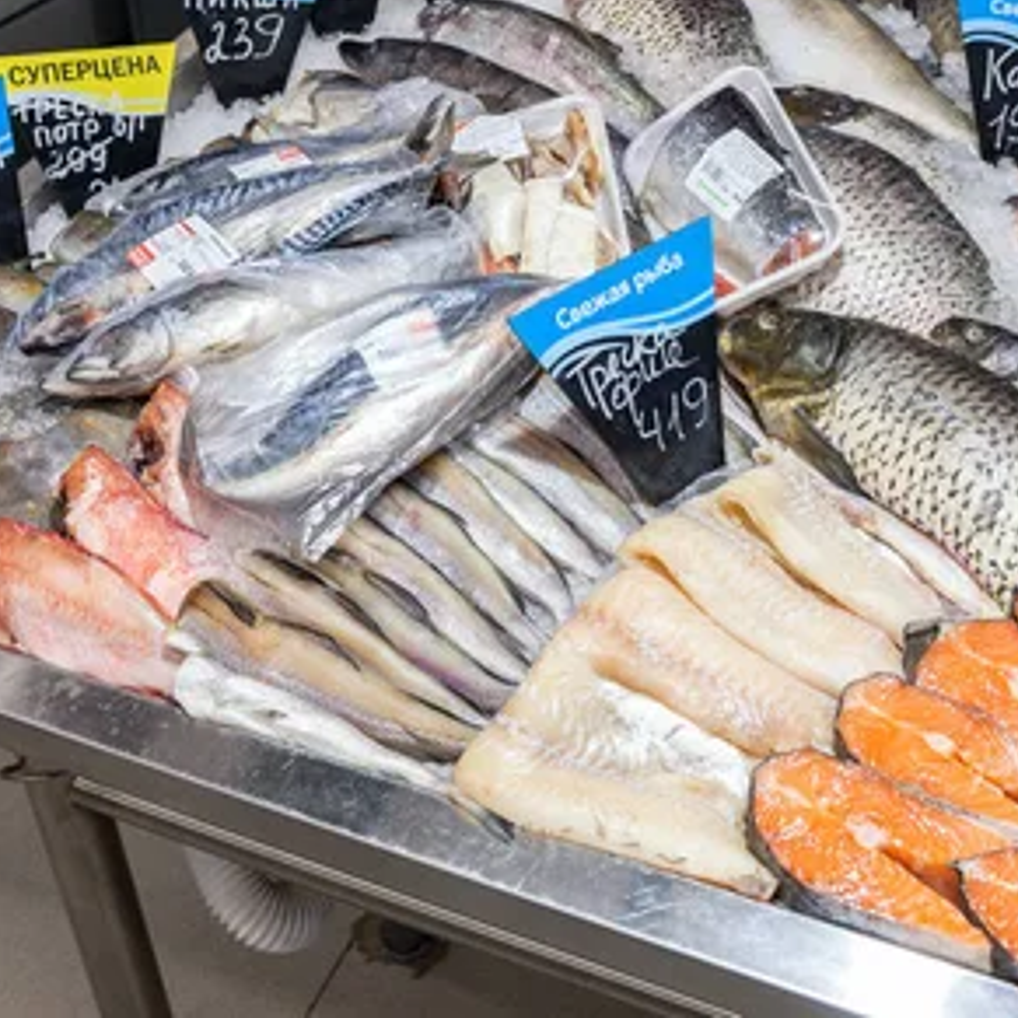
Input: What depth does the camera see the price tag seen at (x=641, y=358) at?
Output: The price tag seen at (x=641, y=358) sits 114.9 centimeters from the camera.
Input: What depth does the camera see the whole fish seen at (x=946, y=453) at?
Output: The whole fish seen at (x=946, y=453) sits 115.3 centimeters from the camera.
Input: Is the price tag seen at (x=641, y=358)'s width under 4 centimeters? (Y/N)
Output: N
